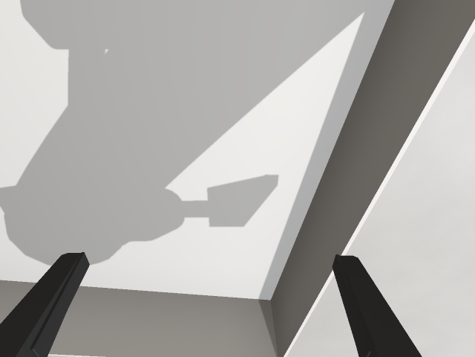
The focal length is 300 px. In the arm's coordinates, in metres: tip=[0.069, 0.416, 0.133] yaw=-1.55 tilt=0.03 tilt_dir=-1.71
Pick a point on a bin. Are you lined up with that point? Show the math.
Bin: at (204, 157)
Going straight down, the gripper lands at: (215, 162)
Offset right in the image ≈ -0.006 m
Offset up in the image ≈ 0.003 m
Image right, in the arm's axes = (cos(yaw), sin(yaw)) = (cos(-1.55), sin(-1.55)) = (0.021, -1.000)
Image up, in the arm's axes = (-sin(yaw), cos(yaw)) = (1.000, 0.021)
Move = offset right * image right + offset up * image up = -0.006 * (0.021, -1.000) + 0.003 * (1.000, 0.021) = (0.003, 0.006) m
New position = tip + move = (0.069, 0.416) + (0.003, 0.006) = (0.072, 0.422) m
Distance to move = sqrt(0.003^2 + 0.006^2) = 0.007 m
Lined up (within 0.02 m)? 0.007 < 0.02, so yes
